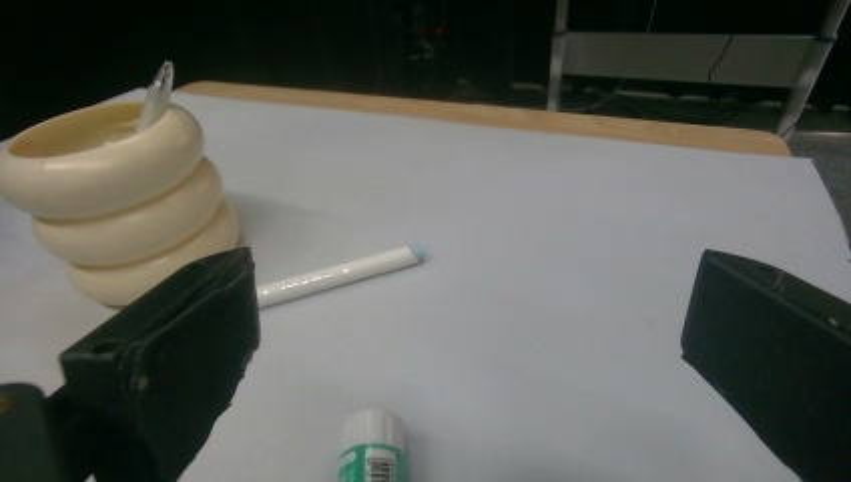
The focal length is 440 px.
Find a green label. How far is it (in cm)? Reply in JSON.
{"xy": [370, 450], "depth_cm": 15.8}
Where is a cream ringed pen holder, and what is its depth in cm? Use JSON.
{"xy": [115, 201], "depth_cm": 22.0}
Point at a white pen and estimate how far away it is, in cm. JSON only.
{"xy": [340, 274], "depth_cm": 26.1}
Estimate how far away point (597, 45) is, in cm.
151.8
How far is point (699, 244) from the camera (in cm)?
26.6
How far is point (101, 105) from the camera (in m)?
0.27
